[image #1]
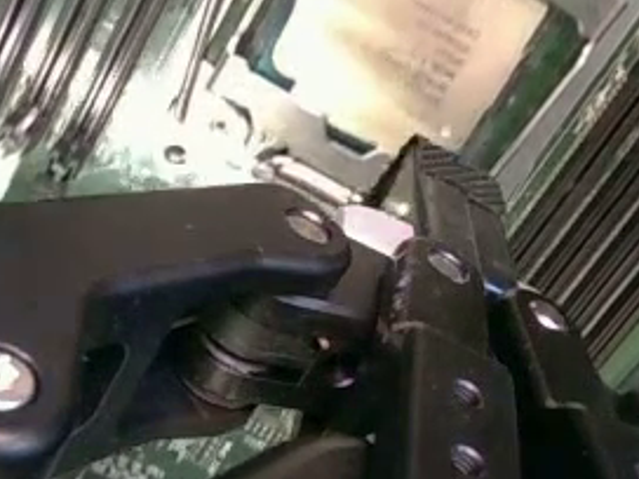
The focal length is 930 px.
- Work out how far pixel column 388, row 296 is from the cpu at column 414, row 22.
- 80 millimeters.
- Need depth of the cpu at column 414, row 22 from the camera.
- 181 millimeters.
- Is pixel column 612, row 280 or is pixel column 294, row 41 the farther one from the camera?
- Pixel column 612, row 280.
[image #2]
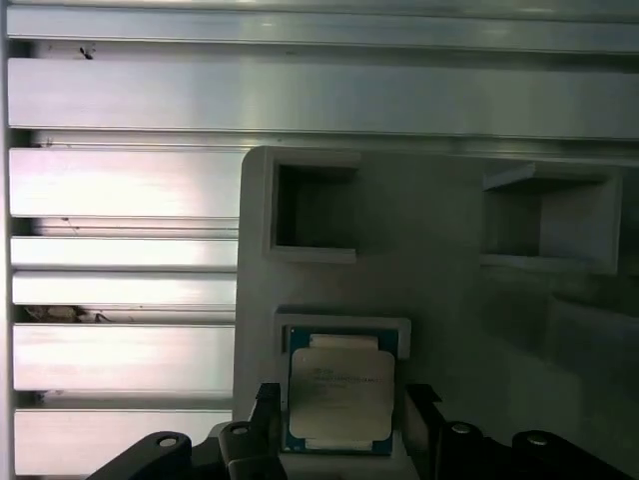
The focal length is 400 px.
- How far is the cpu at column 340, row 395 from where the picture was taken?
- 162 millimeters.
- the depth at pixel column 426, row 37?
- 179 millimeters.
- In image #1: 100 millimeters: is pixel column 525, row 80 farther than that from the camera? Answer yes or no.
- Yes.
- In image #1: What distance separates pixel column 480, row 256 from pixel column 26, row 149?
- 97 millimeters.
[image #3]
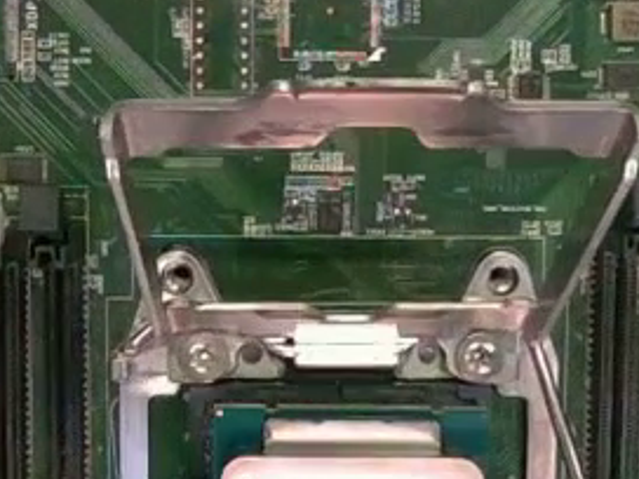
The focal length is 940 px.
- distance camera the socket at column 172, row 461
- 163 millimeters.
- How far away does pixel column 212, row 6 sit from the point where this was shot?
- 158 millimeters.
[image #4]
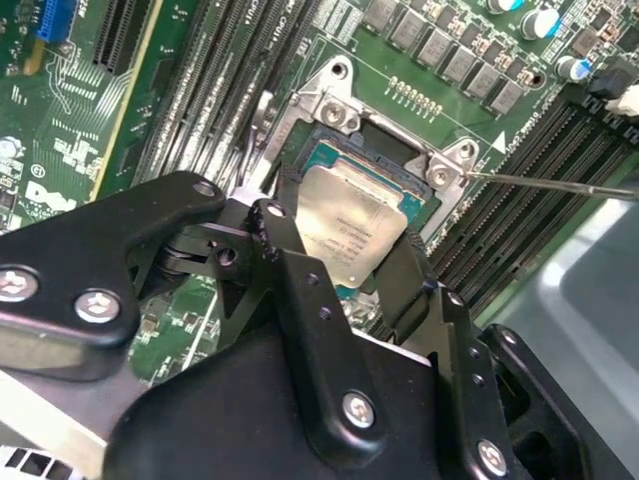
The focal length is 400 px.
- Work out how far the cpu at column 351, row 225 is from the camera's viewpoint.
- 146 millimeters.
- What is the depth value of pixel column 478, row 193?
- 158 millimeters.
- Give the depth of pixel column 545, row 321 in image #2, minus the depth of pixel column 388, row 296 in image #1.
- 60 millimeters.
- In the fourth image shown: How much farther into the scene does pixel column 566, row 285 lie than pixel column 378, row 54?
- 31 millimeters.
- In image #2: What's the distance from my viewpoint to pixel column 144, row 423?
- 182 millimeters.
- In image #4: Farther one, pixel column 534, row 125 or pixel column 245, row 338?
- Pixel column 534, row 125.
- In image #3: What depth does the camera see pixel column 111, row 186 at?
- 160 millimeters.
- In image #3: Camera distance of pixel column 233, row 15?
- 158 millimeters.
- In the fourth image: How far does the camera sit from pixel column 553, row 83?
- 139 millimeters.
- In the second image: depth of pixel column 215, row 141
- 179 millimeters.
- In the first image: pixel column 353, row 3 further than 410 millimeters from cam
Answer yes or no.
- No.
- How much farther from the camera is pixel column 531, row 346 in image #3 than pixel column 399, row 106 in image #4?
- 23 millimeters.
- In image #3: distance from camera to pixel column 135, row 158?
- 161 millimeters.
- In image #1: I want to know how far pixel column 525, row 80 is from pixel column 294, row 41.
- 48 millimeters.
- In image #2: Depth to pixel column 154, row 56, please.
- 177 millimeters.
